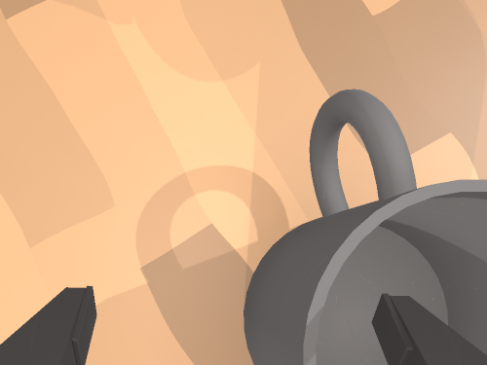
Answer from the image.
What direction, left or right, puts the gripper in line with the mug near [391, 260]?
right
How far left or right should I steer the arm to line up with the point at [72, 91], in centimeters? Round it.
left: 6 cm
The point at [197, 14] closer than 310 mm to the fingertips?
yep
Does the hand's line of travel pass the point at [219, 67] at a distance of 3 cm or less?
yep
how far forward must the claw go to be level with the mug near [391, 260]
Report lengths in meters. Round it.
0.08 m
